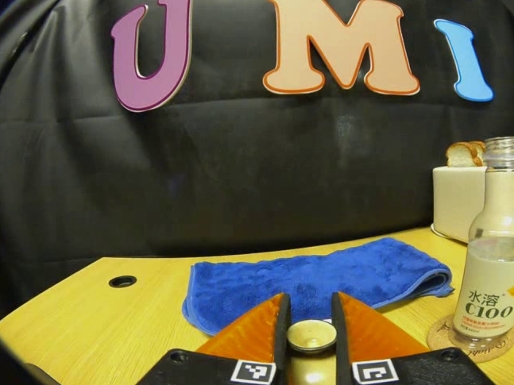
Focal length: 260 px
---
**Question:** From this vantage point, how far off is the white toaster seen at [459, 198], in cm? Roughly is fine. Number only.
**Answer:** 35

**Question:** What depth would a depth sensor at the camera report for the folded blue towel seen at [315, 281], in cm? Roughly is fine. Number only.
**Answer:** 27

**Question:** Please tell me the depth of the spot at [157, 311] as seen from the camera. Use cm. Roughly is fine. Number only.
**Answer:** 28

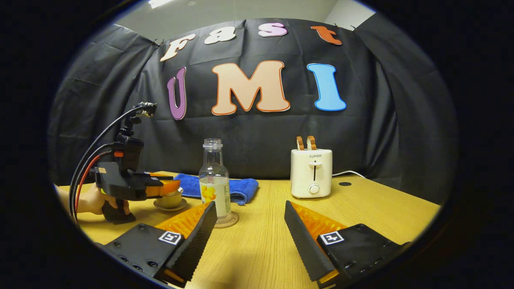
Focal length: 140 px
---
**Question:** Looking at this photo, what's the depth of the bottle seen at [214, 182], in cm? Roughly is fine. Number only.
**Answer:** 24

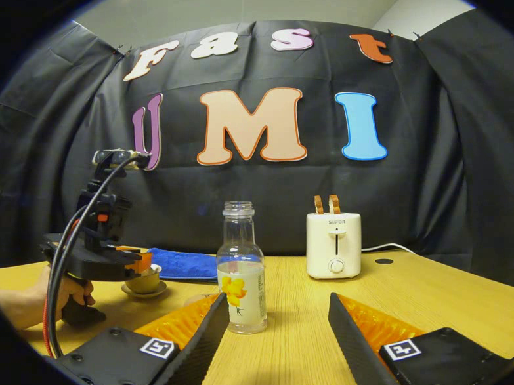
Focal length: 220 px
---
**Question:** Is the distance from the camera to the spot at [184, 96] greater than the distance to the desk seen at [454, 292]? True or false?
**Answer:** True.

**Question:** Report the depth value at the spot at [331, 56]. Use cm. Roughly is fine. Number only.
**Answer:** 68

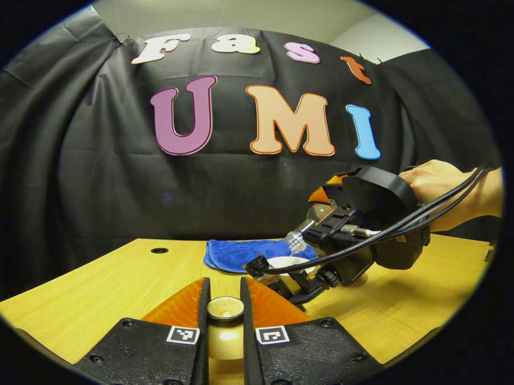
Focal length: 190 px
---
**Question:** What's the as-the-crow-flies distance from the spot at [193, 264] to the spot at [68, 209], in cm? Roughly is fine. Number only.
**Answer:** 54

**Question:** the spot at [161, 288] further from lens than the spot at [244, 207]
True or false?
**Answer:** False.

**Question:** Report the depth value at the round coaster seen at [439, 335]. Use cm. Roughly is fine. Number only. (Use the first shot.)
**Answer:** 15

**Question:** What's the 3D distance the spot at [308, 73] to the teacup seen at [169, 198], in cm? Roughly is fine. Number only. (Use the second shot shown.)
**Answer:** 80

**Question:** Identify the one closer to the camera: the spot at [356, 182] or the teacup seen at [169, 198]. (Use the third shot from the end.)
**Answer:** teacup seen at [169, 198]

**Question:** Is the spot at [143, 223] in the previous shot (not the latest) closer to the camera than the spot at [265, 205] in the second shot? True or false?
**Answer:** False.

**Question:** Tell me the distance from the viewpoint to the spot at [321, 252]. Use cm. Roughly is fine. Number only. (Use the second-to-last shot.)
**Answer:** 43

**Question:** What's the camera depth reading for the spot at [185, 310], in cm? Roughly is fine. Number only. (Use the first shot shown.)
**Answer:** 26

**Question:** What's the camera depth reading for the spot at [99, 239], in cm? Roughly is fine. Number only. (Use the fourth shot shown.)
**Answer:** 48

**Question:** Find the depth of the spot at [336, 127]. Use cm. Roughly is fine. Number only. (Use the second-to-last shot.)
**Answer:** 65

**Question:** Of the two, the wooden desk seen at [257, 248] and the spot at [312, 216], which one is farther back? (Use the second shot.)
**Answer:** wooden desk seen at [257, 248]

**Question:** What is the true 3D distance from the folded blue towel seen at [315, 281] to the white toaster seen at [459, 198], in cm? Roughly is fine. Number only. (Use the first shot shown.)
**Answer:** 32

